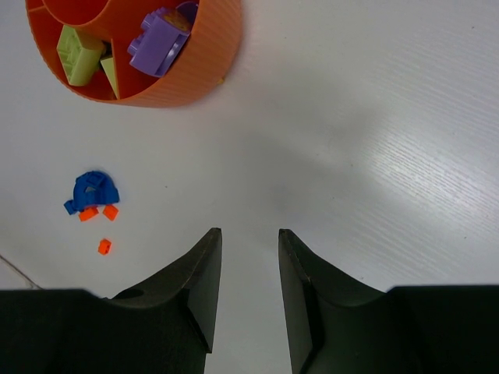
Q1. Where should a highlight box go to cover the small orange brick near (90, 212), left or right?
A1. left

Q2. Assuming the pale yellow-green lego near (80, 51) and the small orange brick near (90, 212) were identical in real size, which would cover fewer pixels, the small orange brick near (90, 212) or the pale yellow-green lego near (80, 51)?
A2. the small orange brick

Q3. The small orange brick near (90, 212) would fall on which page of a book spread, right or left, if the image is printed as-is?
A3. left

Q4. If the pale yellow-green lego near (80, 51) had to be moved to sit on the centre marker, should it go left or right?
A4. right

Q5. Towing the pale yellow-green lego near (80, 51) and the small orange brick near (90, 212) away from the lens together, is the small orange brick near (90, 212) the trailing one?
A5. no

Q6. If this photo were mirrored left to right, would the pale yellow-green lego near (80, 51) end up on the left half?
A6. no

